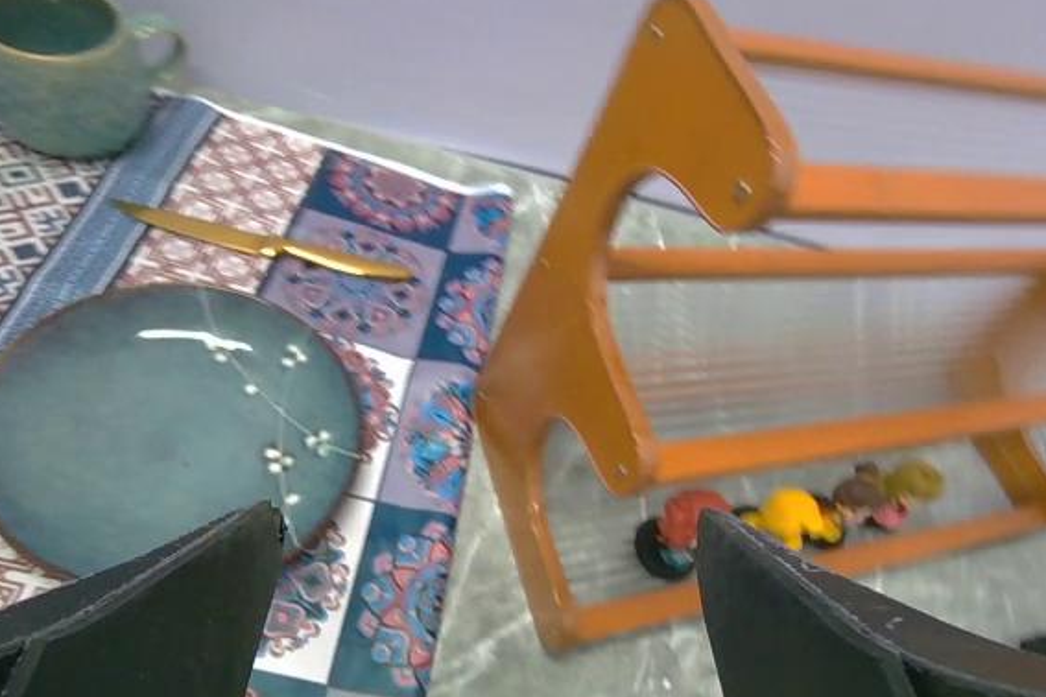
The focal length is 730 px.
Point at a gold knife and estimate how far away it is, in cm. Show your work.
Location: (216, 233)
Edges: (125, 213), (411, 279)
Apparent size = √((411 - 125)² + (279 - 213)²) = 294 px
Physical size ≈ 20.9 cm
Depth = focal length · physical size / apparent size = 730 · 20.9 / 294 = 51.9 cm
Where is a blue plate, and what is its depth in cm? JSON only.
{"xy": [159, 408], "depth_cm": 44.2}
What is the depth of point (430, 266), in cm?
57.5
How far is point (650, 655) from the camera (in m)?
0.467
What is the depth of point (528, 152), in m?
0.666
